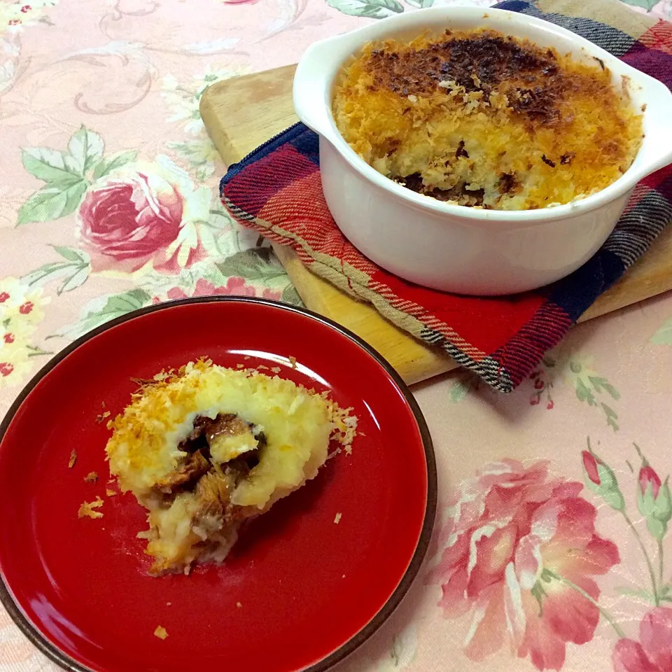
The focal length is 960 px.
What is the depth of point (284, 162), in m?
0.500
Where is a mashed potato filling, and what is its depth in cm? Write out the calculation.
Pixel: (486, 120)
Edge pixels: (335, 99), (640, 141)
Span in the image = √((640 − 335)² + (141 − 99)²) = 308 px
True span ≈ 14.5 cm
Distance = focal length × true span / span in the image = 960 × 14.5 / 308 = 45.2 cm
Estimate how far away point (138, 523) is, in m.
0.391
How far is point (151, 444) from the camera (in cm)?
38.1
